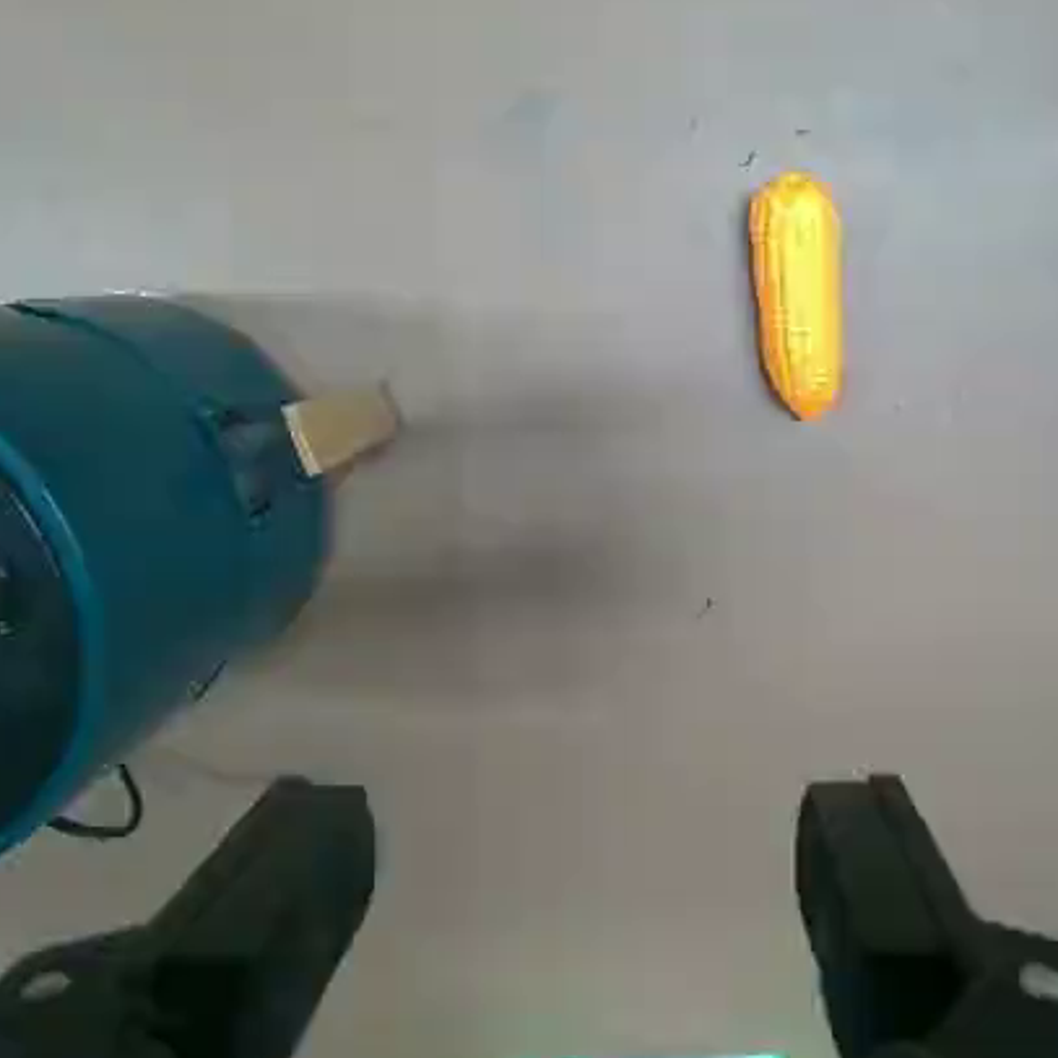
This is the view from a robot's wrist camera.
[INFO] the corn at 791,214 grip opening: 44 millimetres.
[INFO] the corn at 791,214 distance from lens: 532 millimetres.
